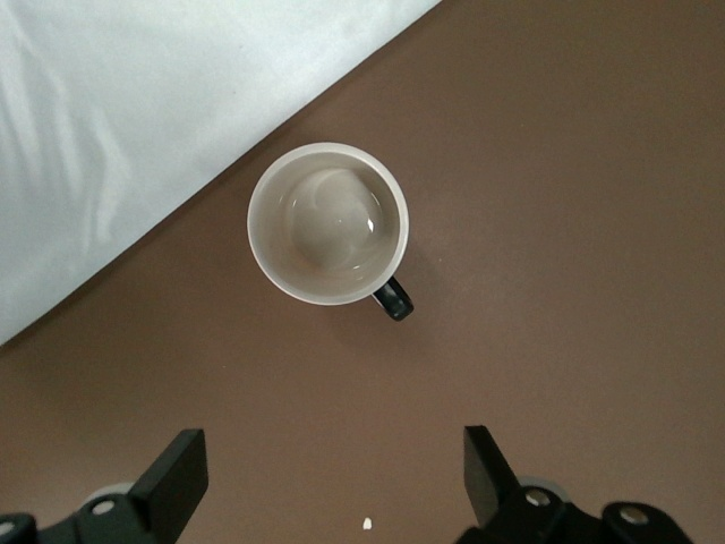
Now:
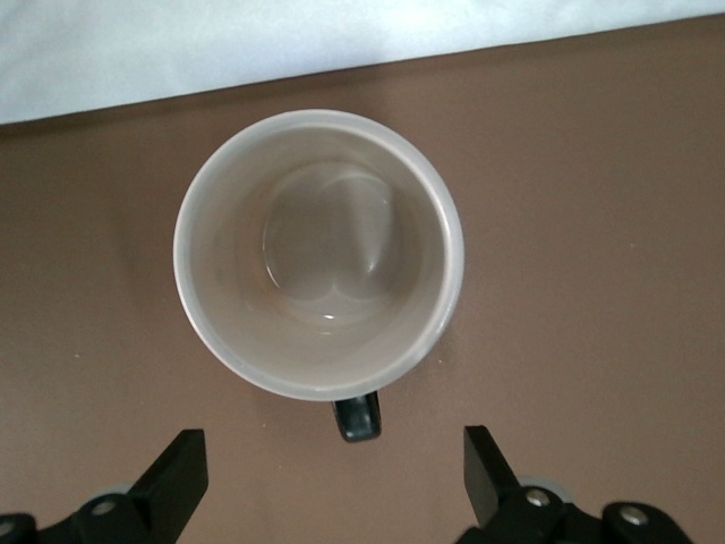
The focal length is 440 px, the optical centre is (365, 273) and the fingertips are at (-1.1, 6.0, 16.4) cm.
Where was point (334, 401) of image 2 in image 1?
[373, 293]
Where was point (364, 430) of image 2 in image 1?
[402, 308]
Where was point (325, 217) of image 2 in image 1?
[326, 208]
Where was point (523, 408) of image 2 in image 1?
[509, 262]
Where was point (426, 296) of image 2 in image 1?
[398, 221]
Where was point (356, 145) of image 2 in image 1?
[318, 158]
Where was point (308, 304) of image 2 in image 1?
[341, 265]
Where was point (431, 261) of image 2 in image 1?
[392, 201]
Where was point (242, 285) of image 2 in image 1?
[299, 270]
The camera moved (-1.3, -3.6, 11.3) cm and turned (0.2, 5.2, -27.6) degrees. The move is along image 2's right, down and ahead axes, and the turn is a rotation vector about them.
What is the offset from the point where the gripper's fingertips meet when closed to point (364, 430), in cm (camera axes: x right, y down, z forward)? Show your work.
Same point in image 1: (402, 308)
Lens distortion: small
Without the rotation = (402, 308) rotated by (-0.2, -5.2, 27.6) degrees = (343, 313)
Disparity in y = 313 - 430 = -117 px
Pixels from centre = 313 - 273 = 40 px
Depth = (focal length × move down - pixels from centre × move ahead) / disparity = (440 × (-3.6) - 40 × 11.3) / (-117) = (-1584 - 452) / (-117) = -2036 / (-117) = 17.4 cm
Right of the camera = (x - centre x) × depth / focal length = (364 - 365) × 17.4 / 440 = 0.0 cm
Down from the camera = (y - centre y) × depth / focal length = (430 - 273) × 17.4 / 440 = 6.2 cm
From the fingertips = (right, down, depth) - fingertips = (0.0, 6.2, 17.4) - (-1.1, 6.0, 16.4) = (1.1, 0.2, 1.0) cm
Would the fingertips close on that exact spot? maybe
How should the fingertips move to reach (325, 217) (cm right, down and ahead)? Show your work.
Same point in image 1: (326, 208)
Lens distortion: small
Without the rotation = (326, 208) rotated by (-0.2, -5.2, 27.6) degrees = (322, 189)
Disparity in y = 189 - 217 = -28 px
Pixels from centre = 189 - 273 = -84 px
Depth = (focal length × move down - pixels from centre × move ahead) / disparity = (440 × (-3.6) - (-84) × 11.3) / (-28) = (-1584 - (-949.2)) / (-28) = -634.8 / (-28) = 22.7 cm
Right of the camera = (x - centre x) × depth / focal length = (325 - 365) × 22.7 / 440 = -2.1 cm
Down from the camera = (y - centre y) × depth / focal length = (217 - 273) × 22.7 / 440 = -2.9 cm
From the fingertips = (right, down, depth) - fingertips = (-2.1, -2.9, 22.7) - (-1.1, 6.0, 16.4) = (-1.0, -8.9, 6.3) cm
Would the fingertips close on that exact spot? no
